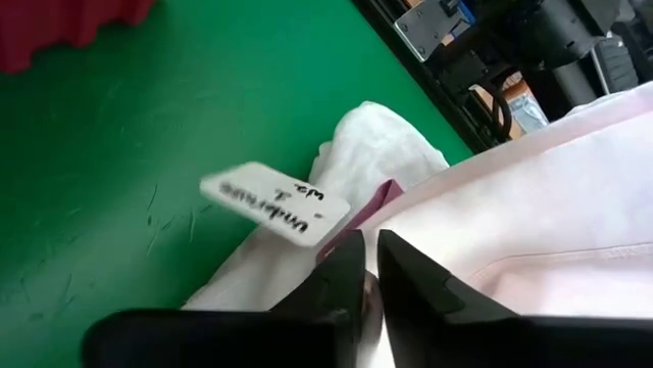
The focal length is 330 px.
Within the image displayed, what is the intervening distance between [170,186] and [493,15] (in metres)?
0.30

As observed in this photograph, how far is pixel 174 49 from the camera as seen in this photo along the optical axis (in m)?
0.19

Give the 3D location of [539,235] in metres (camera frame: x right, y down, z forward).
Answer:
(0.088, 0.020, 0.138)

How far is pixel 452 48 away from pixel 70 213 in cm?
34.3

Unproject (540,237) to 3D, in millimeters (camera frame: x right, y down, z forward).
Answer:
(89, 21, 138)

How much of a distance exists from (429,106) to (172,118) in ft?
0.87

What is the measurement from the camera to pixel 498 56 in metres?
0.32

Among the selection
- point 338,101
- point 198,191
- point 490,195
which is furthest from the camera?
point 338,101

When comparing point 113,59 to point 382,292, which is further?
point 113,59

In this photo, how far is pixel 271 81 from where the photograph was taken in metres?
0.23

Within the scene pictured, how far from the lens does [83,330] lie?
0.418 feet

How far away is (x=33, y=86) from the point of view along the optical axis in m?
0.14

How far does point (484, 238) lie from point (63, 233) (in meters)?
0.17

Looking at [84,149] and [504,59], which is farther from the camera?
[504,59]

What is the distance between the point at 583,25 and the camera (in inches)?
10.80

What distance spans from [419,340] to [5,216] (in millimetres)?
156

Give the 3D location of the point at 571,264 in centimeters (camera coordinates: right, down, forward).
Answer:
(10.4, 3.3, 14.0)

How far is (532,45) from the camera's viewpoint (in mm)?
289

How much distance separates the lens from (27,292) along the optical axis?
122 millimetres

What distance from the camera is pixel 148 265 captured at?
0.487ft

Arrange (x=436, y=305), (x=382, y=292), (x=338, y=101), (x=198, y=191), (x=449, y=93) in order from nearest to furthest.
1. (x=436, y=305)
2. (x=382, y=292)
3. (x=198, y=191)
4. (x=338, y=101)
5. (x=449, y=93)

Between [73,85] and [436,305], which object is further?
[73,85]

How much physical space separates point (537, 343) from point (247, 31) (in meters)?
0.25
